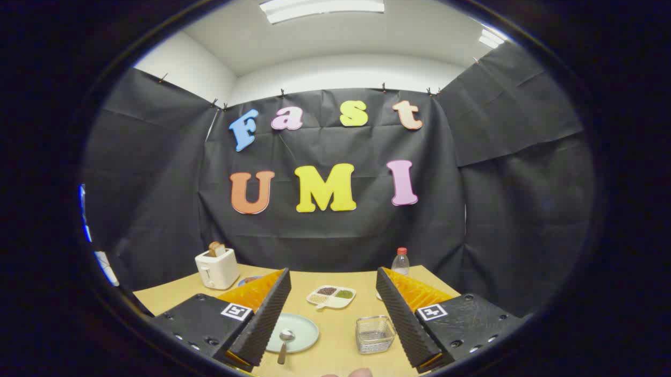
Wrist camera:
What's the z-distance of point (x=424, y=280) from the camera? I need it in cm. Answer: 55.9 centimeters from the camera.
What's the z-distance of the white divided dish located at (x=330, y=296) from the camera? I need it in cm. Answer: 50.9 centimeters from the camera.
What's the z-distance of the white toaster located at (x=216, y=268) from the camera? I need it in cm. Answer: 46.9 centimeters from the camera.
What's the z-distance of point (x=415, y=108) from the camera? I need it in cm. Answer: 103.9 centimeters from the camera.
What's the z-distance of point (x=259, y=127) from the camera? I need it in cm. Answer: 114.5 centimeters from the camera.
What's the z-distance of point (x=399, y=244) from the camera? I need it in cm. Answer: 89.7 centimeters from the camera.
